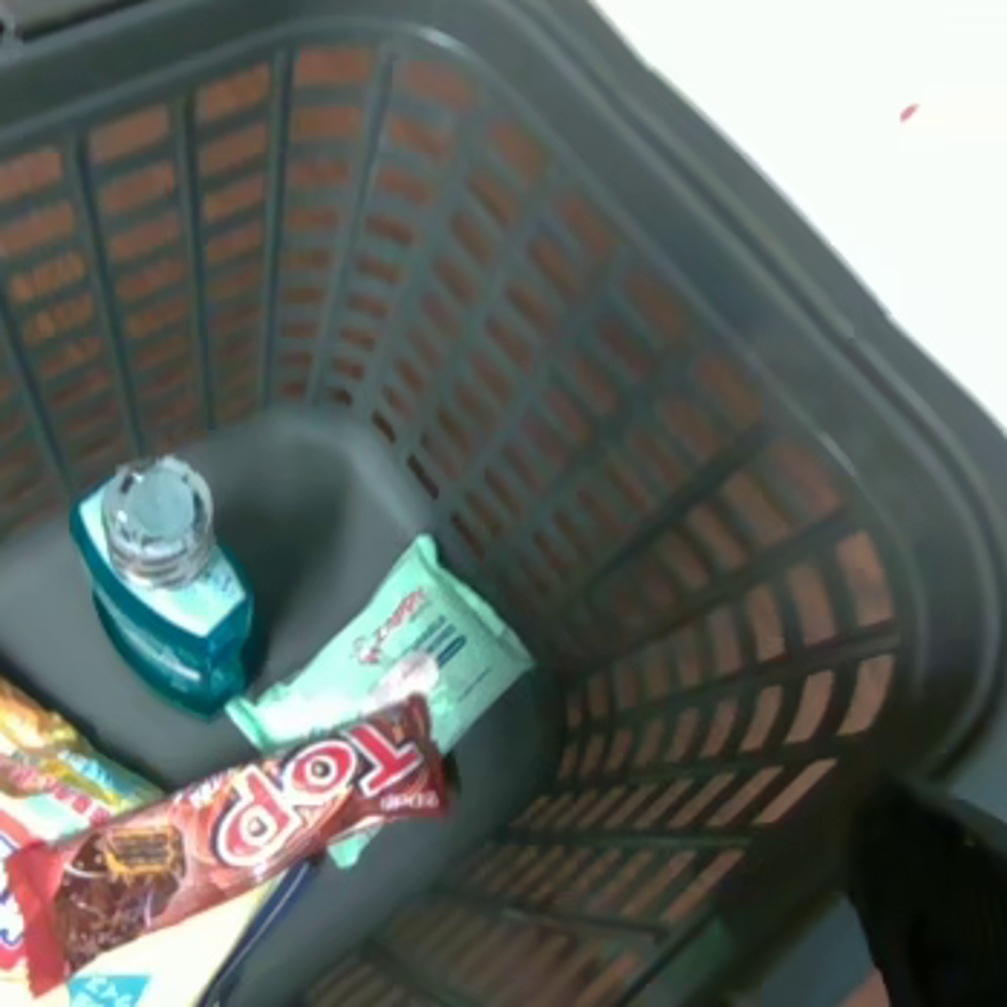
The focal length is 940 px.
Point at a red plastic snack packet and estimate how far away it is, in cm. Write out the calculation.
Position in the image: (125, 878)
Opposite edges: (27, 923), (432, 740)
Apparent size = √((432 - 27)² + (923 - 740)²) = 444 px
Actual size ≈ 16.8 cm
Depth = focal length × actual size / apparent size = 940 × 16.8 / 444 = 35.6 cm
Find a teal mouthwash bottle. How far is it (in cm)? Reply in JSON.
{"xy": [171, 598], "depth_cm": 30.0}
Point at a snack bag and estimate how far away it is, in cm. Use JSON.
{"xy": [428, 644], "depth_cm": 42.2}
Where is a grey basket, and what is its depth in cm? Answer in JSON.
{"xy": [272, 194], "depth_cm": 34.8}
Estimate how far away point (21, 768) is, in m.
0.370
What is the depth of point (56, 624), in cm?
42.0
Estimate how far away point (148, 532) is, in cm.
26.9
